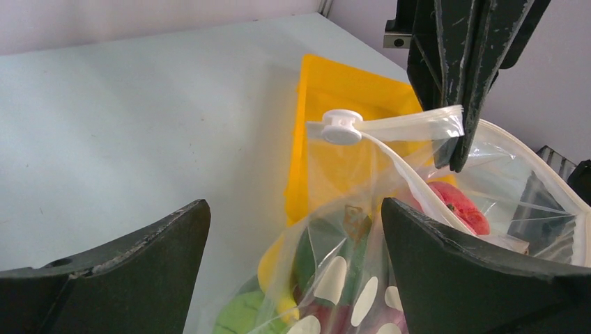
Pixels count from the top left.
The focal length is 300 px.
Operator: Figure out whether the spot at pixel (189, 318) or the spot at pixel (126, 171) is nearer the camera.
a: the spot at pixel (126, 171)
b: the spot at pixel (189, 318)
Robot: b: the spot at pixel (189, 318)
Operator: Tell me if the spot at pixel (271, 120) is nearer to the camera than 1 meter.
a: Yes
b: No
Robot: a: Yes
Operator: The spot at pixel (183, 86) vs the spot at pixel (315, 21): is the first one nearer the camera?
a: No
b: Yes
Robot: b: Yes
Operator: The spot at pixel (436, 138) closer than 0.3 meters to the lens?
a: No
b: Yes
Robot: b: Yes
Operator: How far is the spot at pixel (420, 33) from me, looking through this camera?
a: 0.167 meters
b: 0.405 meters
c: 0.629 meters
d: 0.260 meters
Robot: a: 0.167 meters
Operator: What's the distance between the spot at pixel (183, 86) and the spot at pixel (126, 171)?
a: 0.197 meters
b: 0.441 meters
c: 0.660 meters
d: 0.295 meters
Robot: a: 0.197 meters
Operator: What's the distance between the spot at pixel (436, 138) and the spot at pixel (189, 318)?
a: 0.272 meters
b: 0.392 meters
c: 0.189 meters
d: 0.564 meters
Robot: a: 0.272 meters
